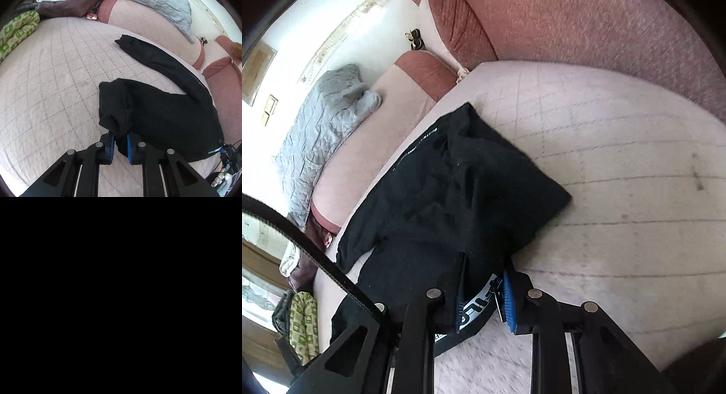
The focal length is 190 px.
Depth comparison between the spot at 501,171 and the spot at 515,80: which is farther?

the spot at 515,80

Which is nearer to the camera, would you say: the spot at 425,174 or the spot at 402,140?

the spot at 425,174

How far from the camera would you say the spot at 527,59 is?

35.1 cm

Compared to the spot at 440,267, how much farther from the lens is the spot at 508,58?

24.9 cm

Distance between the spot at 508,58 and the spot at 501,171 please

49.5 cm

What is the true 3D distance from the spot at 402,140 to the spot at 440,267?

49.5 cm

